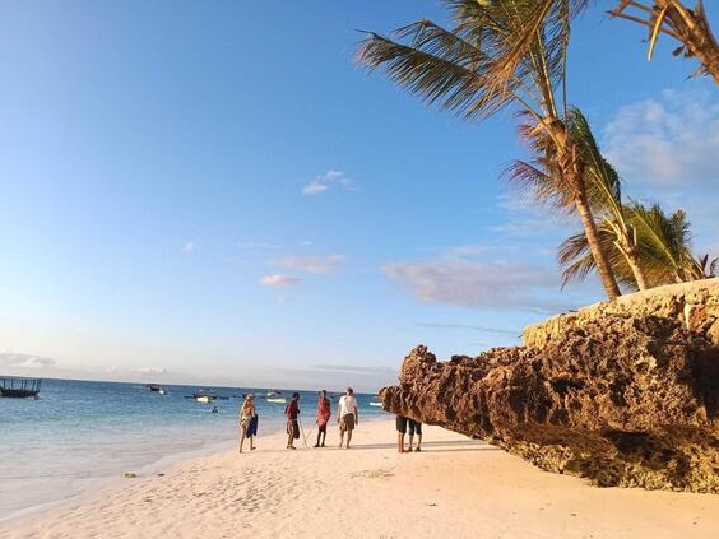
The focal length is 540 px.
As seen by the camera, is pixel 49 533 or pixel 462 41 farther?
pixel 462 41

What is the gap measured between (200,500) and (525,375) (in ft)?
18.3

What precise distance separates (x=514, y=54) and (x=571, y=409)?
4.06m

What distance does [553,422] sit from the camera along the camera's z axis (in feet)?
21.3

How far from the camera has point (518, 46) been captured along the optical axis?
4731mm

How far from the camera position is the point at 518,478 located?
8.51 m

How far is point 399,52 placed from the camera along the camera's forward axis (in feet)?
31.1

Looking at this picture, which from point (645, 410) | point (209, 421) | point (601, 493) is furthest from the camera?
point (209, 421)

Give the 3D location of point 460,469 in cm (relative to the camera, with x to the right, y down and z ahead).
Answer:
(190, 374, 1007)

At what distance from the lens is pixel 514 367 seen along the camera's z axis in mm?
6839

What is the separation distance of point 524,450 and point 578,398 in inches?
95.1

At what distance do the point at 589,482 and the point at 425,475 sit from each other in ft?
10.1

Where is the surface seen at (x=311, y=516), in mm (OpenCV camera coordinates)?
(-631, 3272, 7127)

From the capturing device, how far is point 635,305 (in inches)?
279

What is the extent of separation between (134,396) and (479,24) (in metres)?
79.9

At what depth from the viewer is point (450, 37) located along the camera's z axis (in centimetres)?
969

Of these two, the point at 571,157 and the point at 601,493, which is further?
the point at 571,157

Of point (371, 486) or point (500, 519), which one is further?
point (371, 486)

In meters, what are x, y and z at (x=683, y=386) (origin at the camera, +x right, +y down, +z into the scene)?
(3.34, 1.21, 5.53)

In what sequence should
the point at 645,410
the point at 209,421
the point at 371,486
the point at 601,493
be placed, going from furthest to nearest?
the point at 209,421 > the point at 371,486 > the point at 601,493 > the point at 645,410

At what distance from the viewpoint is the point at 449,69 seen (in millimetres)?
9707

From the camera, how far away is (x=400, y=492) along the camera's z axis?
8.24 metres

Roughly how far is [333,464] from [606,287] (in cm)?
674
